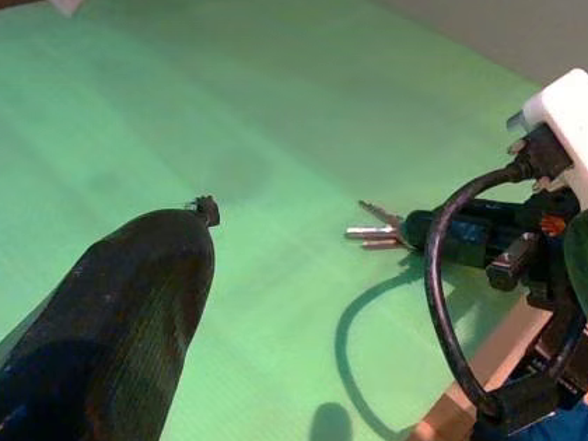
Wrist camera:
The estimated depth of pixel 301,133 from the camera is 42.1 centimetres.
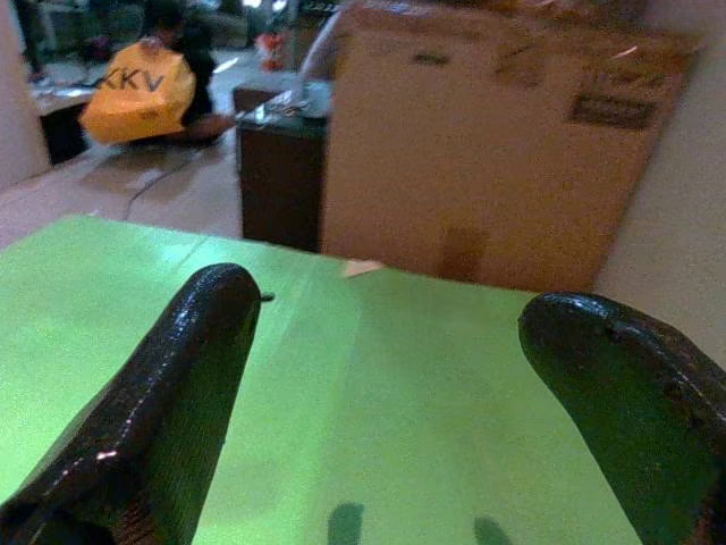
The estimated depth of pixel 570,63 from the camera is 41.2 centimetres.
